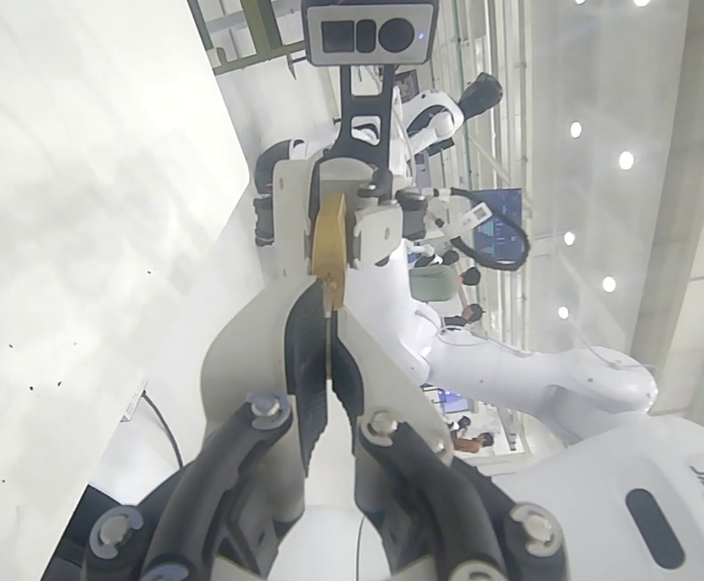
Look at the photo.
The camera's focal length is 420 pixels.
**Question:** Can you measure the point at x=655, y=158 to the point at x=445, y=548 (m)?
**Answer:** 5.4 m.

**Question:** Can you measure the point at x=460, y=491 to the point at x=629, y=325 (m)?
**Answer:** 6.2 m.

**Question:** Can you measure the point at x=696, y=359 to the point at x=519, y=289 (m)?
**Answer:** 2.2 m.

